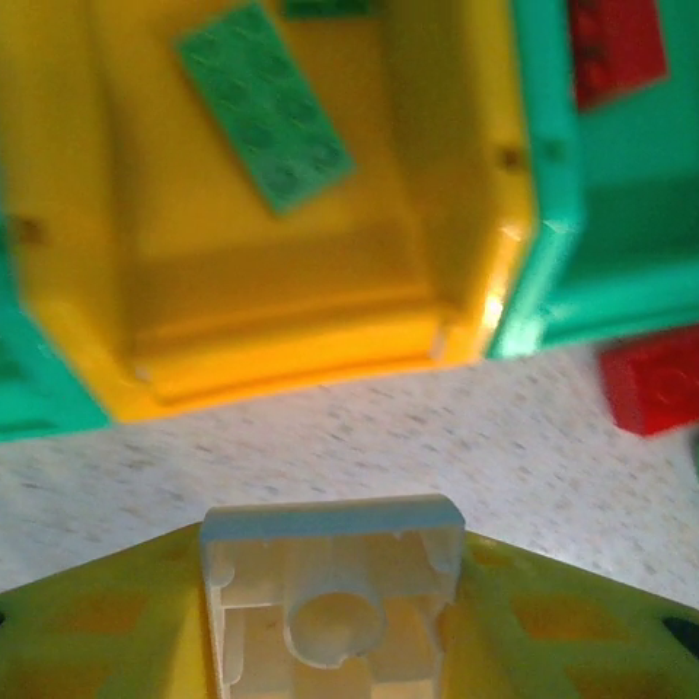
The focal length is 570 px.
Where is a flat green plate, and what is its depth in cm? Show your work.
Position in the image: (264, 102)
Endpoints: (223, 130), (306, 81)
Apparent span = sqrt((306 - 223)^2 + (130 - 81)^2) = 96 px
Physical span: about 3.1 cm
Depth = focal length * physical span / apparent span = 570 * 3.1 / 96 = 18.4 cm
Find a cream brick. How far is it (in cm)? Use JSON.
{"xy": [331, 597], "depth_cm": 7.9}
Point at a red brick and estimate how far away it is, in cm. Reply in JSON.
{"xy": [613, 51], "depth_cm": 18.0}
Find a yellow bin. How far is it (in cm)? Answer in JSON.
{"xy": [293, 321], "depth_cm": 17.5}
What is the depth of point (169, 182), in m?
0.199
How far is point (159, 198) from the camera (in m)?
0.199
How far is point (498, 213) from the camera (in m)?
0.135
